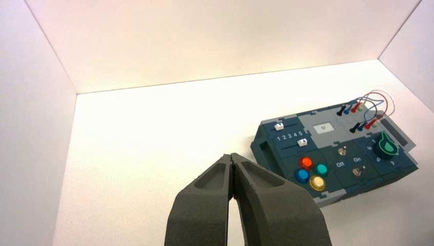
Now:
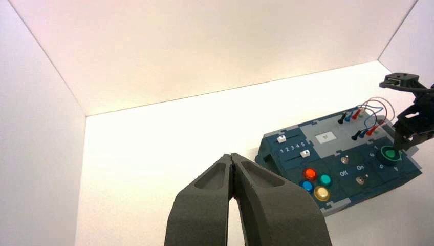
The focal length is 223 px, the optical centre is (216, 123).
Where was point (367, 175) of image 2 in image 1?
[364, 167]
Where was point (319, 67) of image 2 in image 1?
[319, 62]
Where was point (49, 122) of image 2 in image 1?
[37, 93]
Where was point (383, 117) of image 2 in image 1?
[382, 112]
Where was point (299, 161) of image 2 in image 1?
[296, 150]
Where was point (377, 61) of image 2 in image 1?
[377, 60]
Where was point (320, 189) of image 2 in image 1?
[316, 179]
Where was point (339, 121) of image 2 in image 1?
[338, 113]
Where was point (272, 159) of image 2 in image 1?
[268, 146]
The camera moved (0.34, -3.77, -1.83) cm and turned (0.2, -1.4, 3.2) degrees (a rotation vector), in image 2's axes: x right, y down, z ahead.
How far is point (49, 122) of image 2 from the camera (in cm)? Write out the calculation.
Same point in image 1: (37, 93)
Lens distortion: small
With the camera's turn undone = (37, 93) rotated by (-0.2, 1.4, -3.2) degrees = (45, 104)
Parallax in y = 104 − 122 = -18 px
Pixels from centre = 104 − 123 = -19 px
Depth = (focal length × move down − pixels from centre × move ahead) ÷ parallax = (223 × (-3.77) − (-19) × (-1.83)) ÷ (-18) = (-840.71 − 34.77) ÷ (-18) = -875.48 ÷ (-18) = 48.6 cm
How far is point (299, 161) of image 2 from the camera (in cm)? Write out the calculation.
Same point in image 1: (296, 150)
Lens distortion: small
With the camera's turn undone = (296, 150) rotated by (-0.2, 1.4, -3.2) degrees = (304, 146)
Parallax in y = 146 − 161 = -15 px
Pixels from centre = 146 − 123 = 23 px
Depth = (focal length × move down − pixels from centre × move ahead) ÷ parallax = (223 × (-3.77) − 23 × (-1.83)) ÷ (-15) = (-840.71 − (-42.09)) ÷ (-15) = -798.62 ÷ (-15) = 53.2 cm
